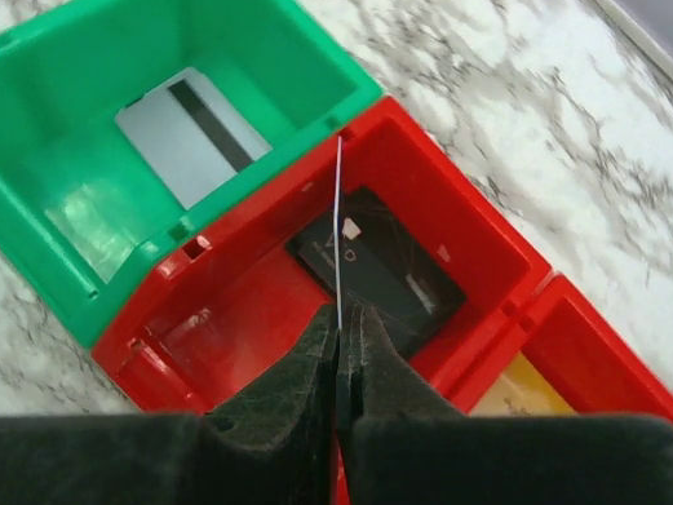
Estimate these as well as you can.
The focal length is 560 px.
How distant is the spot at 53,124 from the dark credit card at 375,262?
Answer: The dark credit card at 375,262 and the spot at 53,124 are 18.3 cm apart.
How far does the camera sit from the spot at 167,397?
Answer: The spot at 167,397 appears at a camera distance of 24.5 cm.
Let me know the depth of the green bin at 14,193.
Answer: The camera depth at the green bin at 14,193 is 25.7 cm.
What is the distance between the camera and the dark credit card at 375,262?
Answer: Measured from the camera, the dark credit card at 375,262 is 31.3 cm away.
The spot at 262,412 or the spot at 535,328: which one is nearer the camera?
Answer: Between the spot at 535,328 and the spot at 262,412, the nearer to the camera turns out to be the spot at 262,412.
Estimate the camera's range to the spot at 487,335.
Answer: From where the picture was taken, the spot at 487,335 is about 24.6 cm away.
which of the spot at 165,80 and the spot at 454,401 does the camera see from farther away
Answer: Of the spot at 165,80 and the spot at 454,401, the one farther from the camera is the spot at 165,80.
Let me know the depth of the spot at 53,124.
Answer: In this image, the depth of the spot at 53,124 is roughly 29.6 cm.
